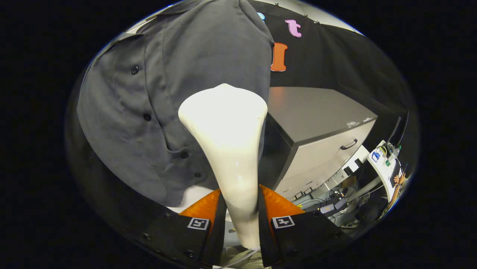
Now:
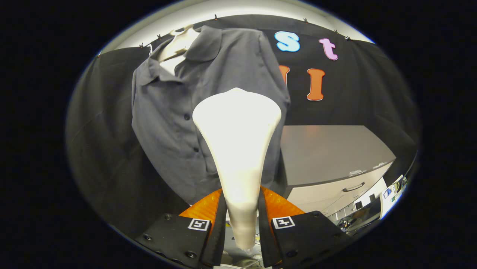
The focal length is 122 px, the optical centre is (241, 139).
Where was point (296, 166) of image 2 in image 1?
[292, 122]
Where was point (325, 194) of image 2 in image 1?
[325, 157]
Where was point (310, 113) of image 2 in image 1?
[273, 84]
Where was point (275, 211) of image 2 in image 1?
on the gripper
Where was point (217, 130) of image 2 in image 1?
moved
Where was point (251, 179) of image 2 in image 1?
moved
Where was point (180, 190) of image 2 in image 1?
[145, 190]
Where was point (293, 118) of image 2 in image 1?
hidden
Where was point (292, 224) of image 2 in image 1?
on the gripper
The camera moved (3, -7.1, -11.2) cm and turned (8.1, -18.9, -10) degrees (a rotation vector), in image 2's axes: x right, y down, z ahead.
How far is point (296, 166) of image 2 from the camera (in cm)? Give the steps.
In image 1: (292, 122)
Lens distortion: too large to triangulate
Estimated depth ≈ 30.7 cm
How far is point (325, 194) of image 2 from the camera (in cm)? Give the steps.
In image 1: (325, 157)
Lens distortion: too large to triangulate
Estimated depth ≈ 30.9 cm
